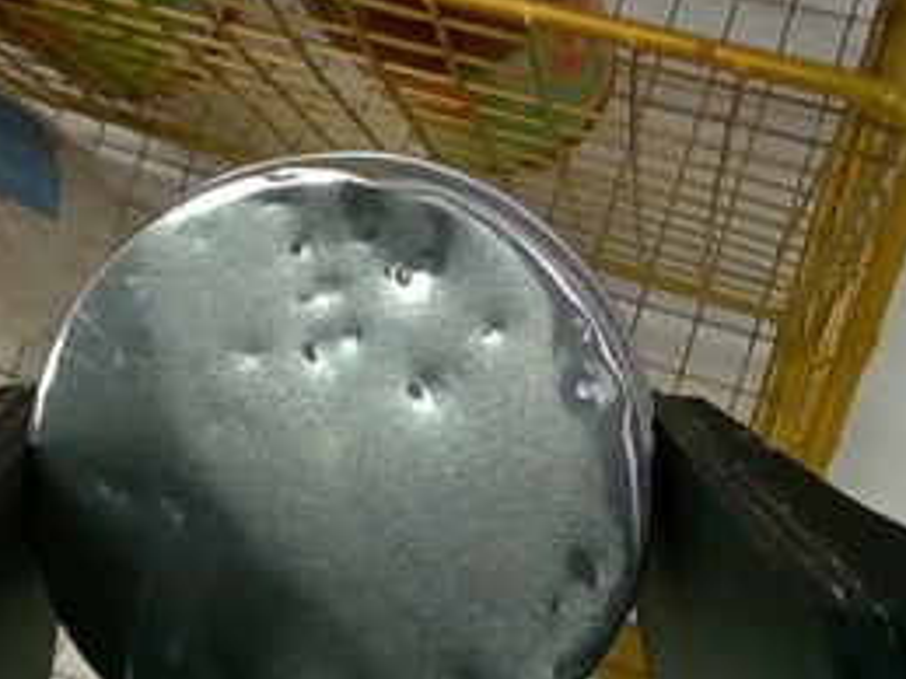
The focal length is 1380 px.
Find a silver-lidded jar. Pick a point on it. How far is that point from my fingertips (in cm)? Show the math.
Where the fingertips would meet: at (345, 422), depth: about 14.9 cm
Silver-lidded jar: at (330, 446), depth: about 12.2 cm
Forward = object depth - fingertip depth = 12.2 - 14.9 = -2.7 cm
Right of the fingertips: about -0.1 cm
Down from the fingertips: about -0.2 cm
Total distance = sqrt(forward^2 + right^2 + down^2) = sqrt((-2.7)^2 + (-0.1)^2 + (-0.2)^2) = 2.7 cm
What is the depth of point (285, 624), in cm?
12.3
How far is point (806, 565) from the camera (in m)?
0.092
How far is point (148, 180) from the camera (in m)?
0.384
